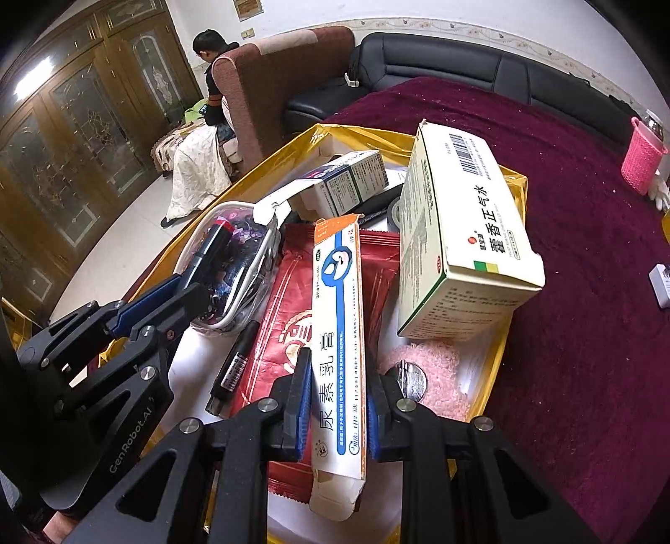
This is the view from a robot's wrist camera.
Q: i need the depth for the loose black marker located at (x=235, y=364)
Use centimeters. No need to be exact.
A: About 15 cm.
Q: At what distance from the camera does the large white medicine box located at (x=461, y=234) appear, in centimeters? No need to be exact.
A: 8 cm or so.
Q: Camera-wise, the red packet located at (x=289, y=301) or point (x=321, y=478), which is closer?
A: That's point (x=321, y=478).
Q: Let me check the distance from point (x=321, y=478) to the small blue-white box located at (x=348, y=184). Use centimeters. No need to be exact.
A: ~18 cm
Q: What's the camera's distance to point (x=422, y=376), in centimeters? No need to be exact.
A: It's roughly 11 cm from the lens.
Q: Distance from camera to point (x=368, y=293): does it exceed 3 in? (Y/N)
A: Y.
